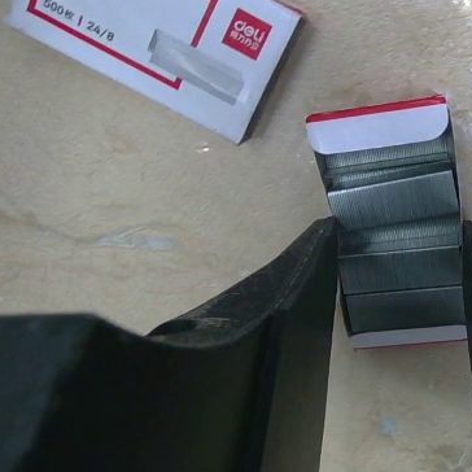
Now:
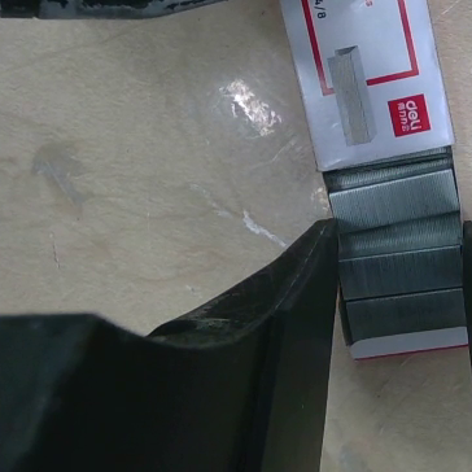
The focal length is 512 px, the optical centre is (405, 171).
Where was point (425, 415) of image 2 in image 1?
hidden
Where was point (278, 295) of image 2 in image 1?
on the gripper
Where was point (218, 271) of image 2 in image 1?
[23, 278]
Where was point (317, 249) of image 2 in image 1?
on the gripper
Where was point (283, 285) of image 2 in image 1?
on the gripper
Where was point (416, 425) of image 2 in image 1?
hidden
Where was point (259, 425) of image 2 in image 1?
on the gripper
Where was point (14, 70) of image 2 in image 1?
out of view
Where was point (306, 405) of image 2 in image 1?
on the gripper
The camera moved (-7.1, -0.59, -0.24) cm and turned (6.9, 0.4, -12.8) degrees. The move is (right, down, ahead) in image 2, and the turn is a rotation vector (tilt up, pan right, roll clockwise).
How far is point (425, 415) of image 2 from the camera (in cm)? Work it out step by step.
In image 1: hidden, so can't triangulate
Depth by eye ≈ 16.1 cm
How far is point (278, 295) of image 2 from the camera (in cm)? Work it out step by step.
In image 1: it moves with the camera, so can't triangulate
Depth by eye ≈ 9.0 cm
